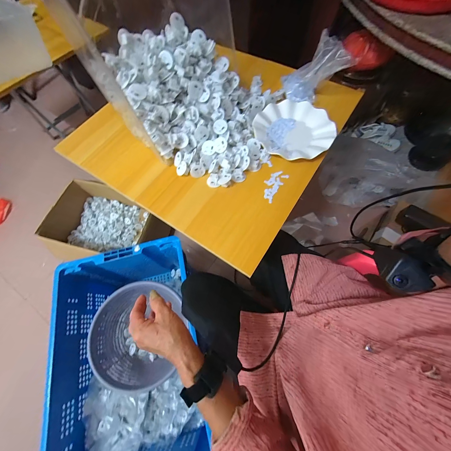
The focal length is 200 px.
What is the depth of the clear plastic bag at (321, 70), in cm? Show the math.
Edge pixels: (341, 41), (290, 100)
Actual span: about 19.3 cm
Apparent span = sqrt((341 - 290)^2 + (100 - 41)^2) = 78 px
Depth = focal length * actual span / apparent span = 200 * 19.3 / 78 = 49.5 cm
